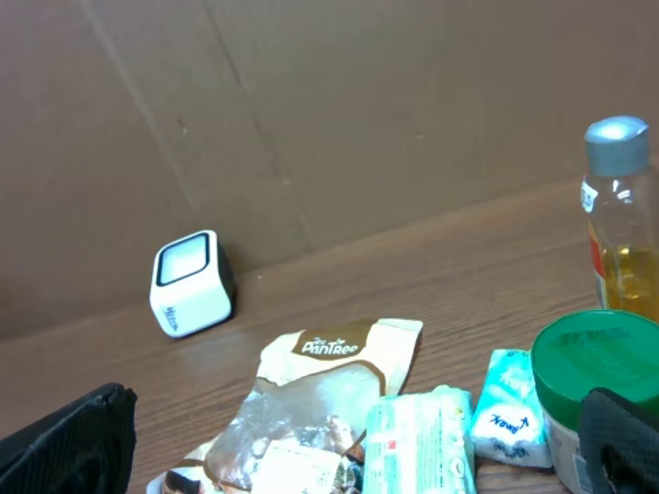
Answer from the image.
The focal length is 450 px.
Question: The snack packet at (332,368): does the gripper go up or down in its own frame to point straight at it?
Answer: To aim directly at the snack packet at (332,368), the end effector must shift, in its own frame, down.

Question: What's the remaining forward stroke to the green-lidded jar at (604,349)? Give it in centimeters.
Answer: 10 cm ahead.

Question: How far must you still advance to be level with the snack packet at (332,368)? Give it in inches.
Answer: 9 in from the fingertips.

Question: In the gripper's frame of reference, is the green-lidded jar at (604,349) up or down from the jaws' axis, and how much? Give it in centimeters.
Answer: It's 6 cm down.

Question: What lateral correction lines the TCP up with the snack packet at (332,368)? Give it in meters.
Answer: It comes to 0.03 m to the left.

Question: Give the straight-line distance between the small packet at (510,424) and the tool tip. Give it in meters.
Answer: Estimated at 0.20 m.

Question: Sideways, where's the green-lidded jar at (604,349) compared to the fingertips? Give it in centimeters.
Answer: Should be 11 cm to the right.

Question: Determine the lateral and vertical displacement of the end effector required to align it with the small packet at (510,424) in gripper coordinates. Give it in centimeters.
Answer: Go 8 cm to the right and 13 cm down.

